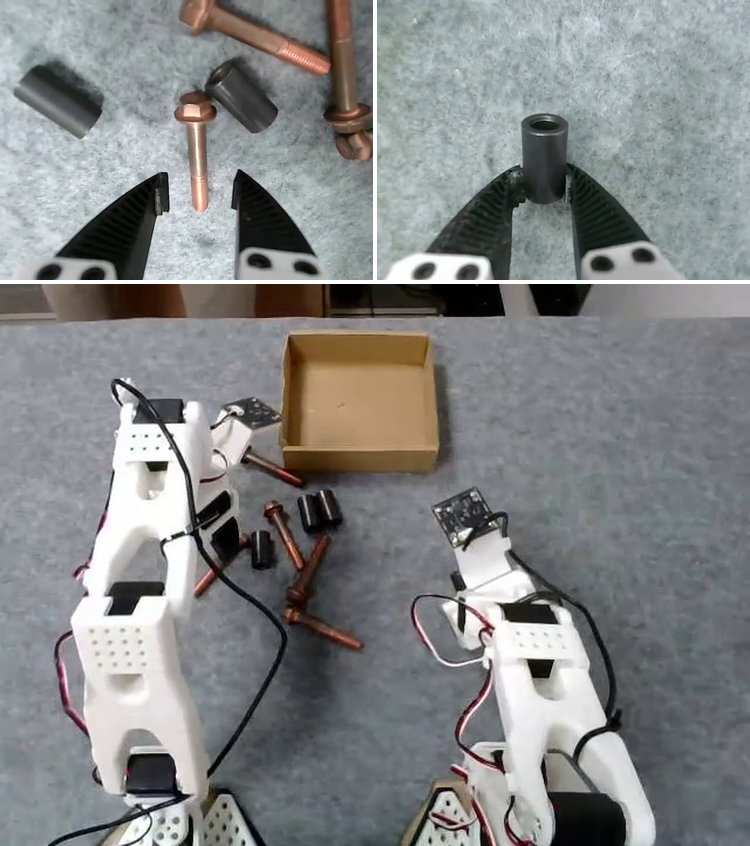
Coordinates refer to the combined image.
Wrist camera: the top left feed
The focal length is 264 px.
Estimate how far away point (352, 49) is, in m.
0.119
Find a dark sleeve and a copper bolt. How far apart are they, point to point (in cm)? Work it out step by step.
Dark sleeve: at (242, 98), depth: about 12.2 cm
Copper bolt: at (197, 154), depth: about 13.5 cm
Difference in the image plane: about 3.3 cm
Depth difference = 13.5 - 12.2 = 1.3 cm
Straight-line distance = sqrt(difference in the image plane^2 + depth difference^2) = sqrt(3.3^2 + 1.3^2) = 3.5 cm
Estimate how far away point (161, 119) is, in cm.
13.7
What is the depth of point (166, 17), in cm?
11.3
